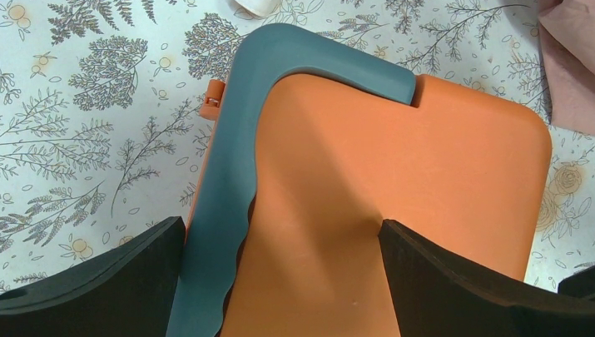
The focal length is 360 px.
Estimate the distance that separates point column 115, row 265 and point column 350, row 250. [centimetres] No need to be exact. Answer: 9
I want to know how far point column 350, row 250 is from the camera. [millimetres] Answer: 147
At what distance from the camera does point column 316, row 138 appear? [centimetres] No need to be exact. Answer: 14
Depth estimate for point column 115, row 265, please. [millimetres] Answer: 92
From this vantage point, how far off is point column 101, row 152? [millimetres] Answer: 285
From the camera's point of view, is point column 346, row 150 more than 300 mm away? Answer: no
